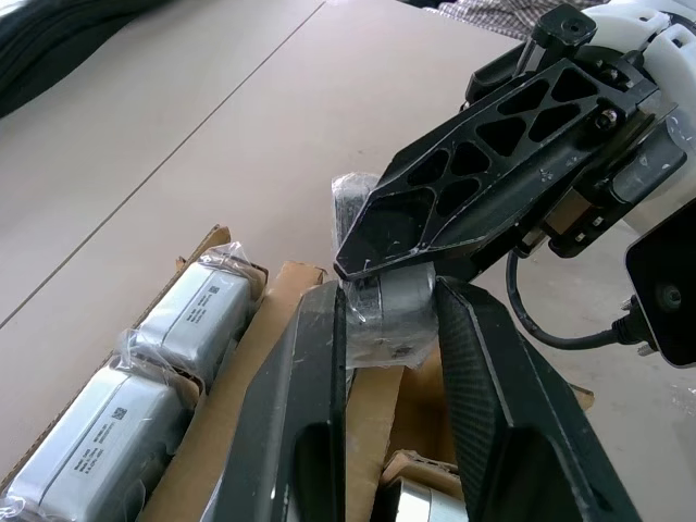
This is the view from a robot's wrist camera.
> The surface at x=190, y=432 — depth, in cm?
13.7 centimeters
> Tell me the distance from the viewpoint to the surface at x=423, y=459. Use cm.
13.3 centimeters
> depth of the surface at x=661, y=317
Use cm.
11.6 centimeters
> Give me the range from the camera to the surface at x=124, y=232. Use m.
0.233 meters
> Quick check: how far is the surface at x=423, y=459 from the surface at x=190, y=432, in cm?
7.5 centimeters
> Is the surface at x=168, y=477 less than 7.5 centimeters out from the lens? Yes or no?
No
